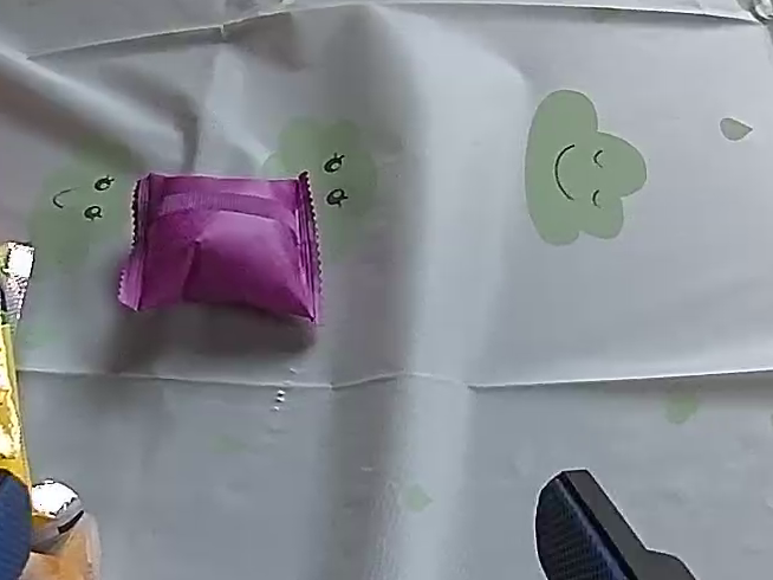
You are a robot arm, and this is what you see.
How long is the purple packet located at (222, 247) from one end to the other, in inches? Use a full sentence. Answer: At its longest, the purple packet located at (222, 247) measures roughly 2.4 in.
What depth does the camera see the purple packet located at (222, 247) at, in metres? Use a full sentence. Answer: The depth of the purple packet located at (222, 247) is 0.221 m.
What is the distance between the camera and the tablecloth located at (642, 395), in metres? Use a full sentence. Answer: The tablecloth located at (642, 395) has a depth from the camera of 0.194 m.
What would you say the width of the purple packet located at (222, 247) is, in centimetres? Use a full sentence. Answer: The estimated width of the purple packet located at (222, 247) is 4.2 cm.
